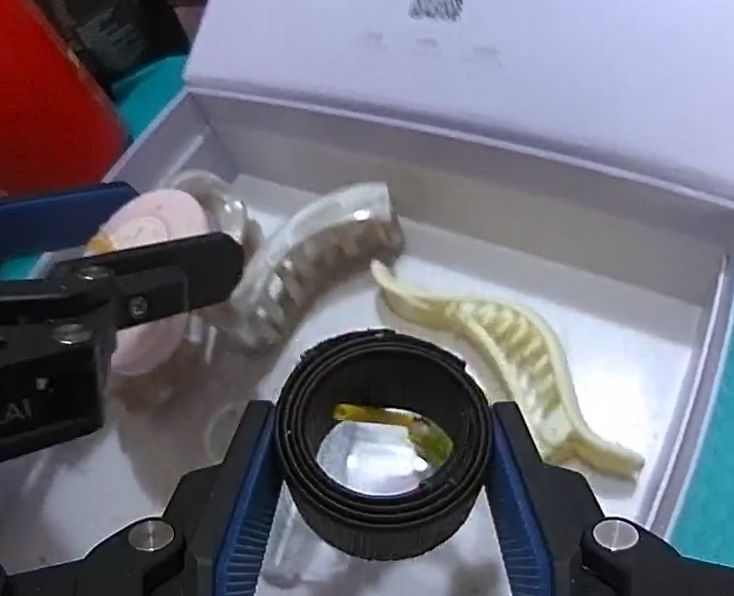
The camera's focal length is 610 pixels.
Can you tell me which is farther away, point 532,64 or the rolled black strap at 386,453? Answer in a sentence.
=> The rolled black strap at 386,453 is further away.
Can you tell me which is farther away, point 426,183 or point 639,386? Answer in a sentence.
=> Point 426,183 is further away.
Can you tell me which is farther away, point 577,463 or point 236,381? Answer in a sentence.
=> Point 236,381 is further away.
Can you tell me which is farther away, point 546,375 or point 728,165? Answer in a sentence.
=> Point 546,375 is further away.
Measure the straight-line distance from the rolled black strap at 386,453 to point 236,381. No need to be exact. Tell me briefly.
=> approx 65 mm
Report the point-to-point distance between point 728,165 and point 546,375. No need to be exact. Tell me briefly.
=> Close to 80 mm.
